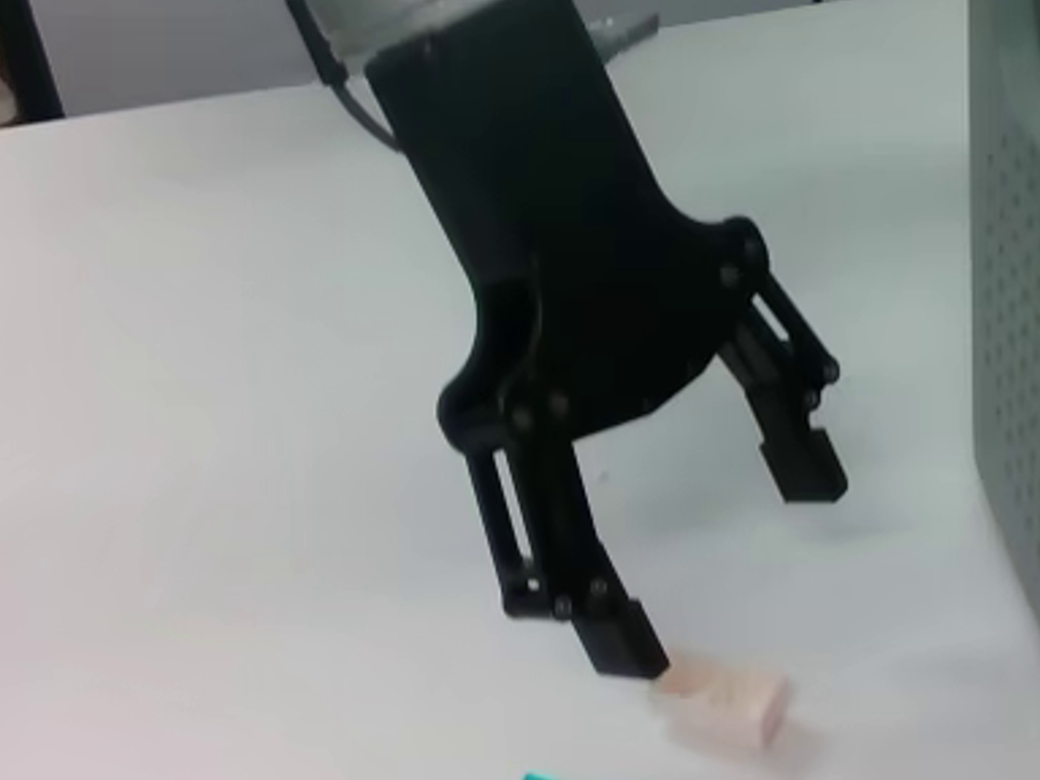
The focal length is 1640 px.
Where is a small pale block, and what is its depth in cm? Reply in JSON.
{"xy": [719, 702], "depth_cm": 41.9}
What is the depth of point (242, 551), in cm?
47.8
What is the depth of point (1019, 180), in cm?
37.4
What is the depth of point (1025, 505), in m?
0.416
